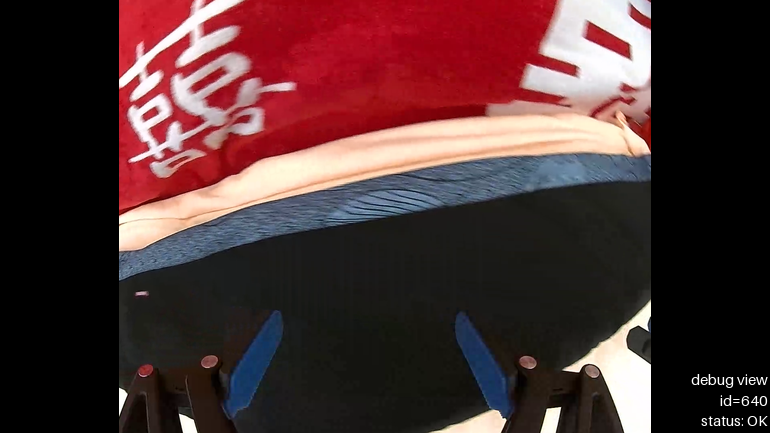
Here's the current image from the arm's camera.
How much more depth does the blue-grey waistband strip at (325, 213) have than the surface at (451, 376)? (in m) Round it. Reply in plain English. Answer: Roughly 0.04 m farther from the camera.
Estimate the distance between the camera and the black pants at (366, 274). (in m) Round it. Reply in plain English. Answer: 0.17 m, roughly.
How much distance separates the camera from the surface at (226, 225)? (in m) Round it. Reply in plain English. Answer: About 0.17 m from the camera.
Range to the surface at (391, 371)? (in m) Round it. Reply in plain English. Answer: Around 0.14 m.
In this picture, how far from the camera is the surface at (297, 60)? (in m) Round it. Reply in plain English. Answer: Approximately 0.13 m.
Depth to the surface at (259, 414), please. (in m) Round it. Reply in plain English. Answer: The camera is 0.13 m from the surface at (259, 414).
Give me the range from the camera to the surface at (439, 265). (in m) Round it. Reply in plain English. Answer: It's roughly 0.16 m from the lens.
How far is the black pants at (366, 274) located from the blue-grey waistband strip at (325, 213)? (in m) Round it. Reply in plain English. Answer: 0.05 m or so.
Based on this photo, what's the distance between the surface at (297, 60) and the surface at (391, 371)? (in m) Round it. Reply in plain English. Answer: They're about 0.21 m apart.
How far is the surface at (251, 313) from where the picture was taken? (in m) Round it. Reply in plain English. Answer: About 0.16 m from the camera.
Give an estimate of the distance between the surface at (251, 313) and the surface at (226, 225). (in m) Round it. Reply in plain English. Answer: Around 0.07 m.
